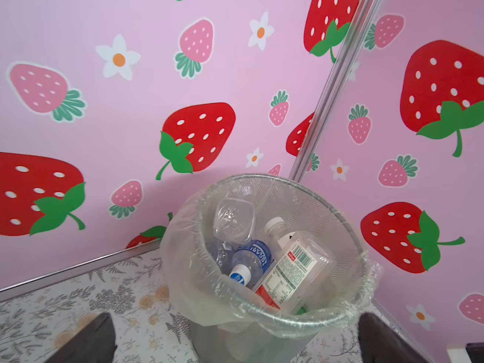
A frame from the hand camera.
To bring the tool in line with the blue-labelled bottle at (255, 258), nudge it right.
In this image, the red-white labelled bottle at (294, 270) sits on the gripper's right.
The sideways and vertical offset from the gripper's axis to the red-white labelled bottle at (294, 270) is 7.8 centimeters to the right and 16.1 centimeters down.
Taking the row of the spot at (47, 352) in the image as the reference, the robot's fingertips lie above it.
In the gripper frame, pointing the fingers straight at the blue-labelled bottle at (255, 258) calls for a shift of 3.2 centimeters to the right and 20.7 centimeters down.
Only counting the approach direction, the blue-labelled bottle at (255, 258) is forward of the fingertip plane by 26.2 centimeters.
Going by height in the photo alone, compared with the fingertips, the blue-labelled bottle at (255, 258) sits higher.
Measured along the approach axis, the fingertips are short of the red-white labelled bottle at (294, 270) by 19.0 centimeters.
